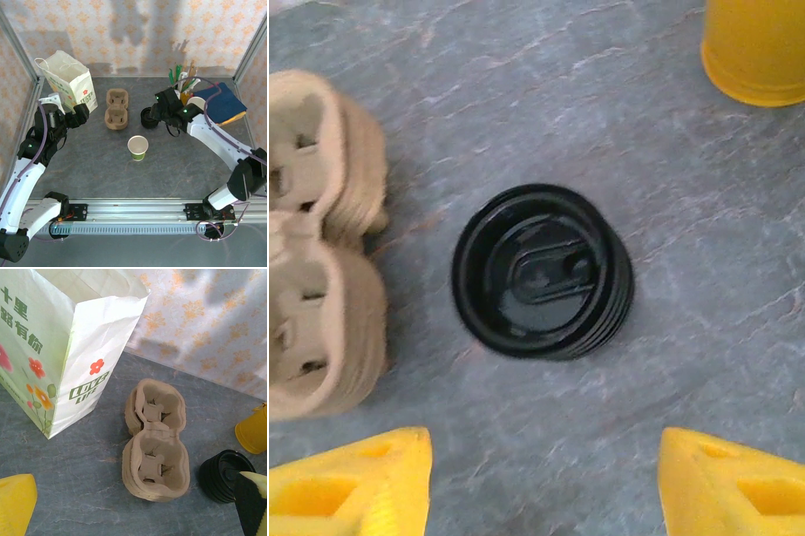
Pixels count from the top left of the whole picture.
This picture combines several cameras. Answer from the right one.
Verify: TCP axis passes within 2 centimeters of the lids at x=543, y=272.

nope

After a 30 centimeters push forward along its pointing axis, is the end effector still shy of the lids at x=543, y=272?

nope

